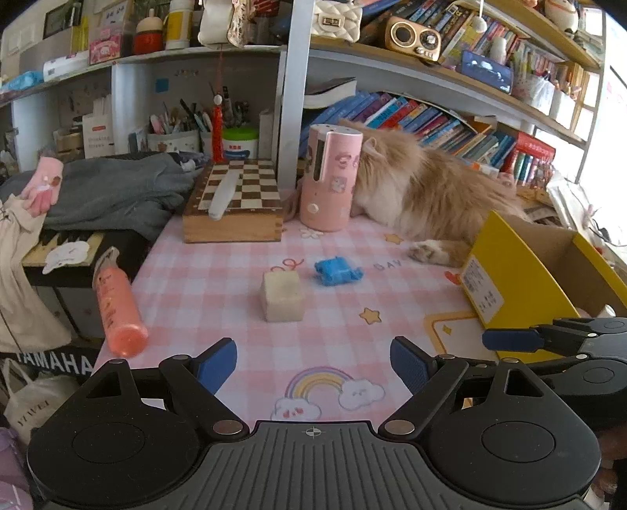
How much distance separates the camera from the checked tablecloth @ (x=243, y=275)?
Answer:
~35.6 cm
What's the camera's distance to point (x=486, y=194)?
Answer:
~45.2 cm
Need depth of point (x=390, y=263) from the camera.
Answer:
~41.7 cm
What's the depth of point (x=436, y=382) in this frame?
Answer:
~7.8 cm
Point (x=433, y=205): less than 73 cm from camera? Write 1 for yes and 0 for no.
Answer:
1
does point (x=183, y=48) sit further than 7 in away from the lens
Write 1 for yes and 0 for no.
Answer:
1
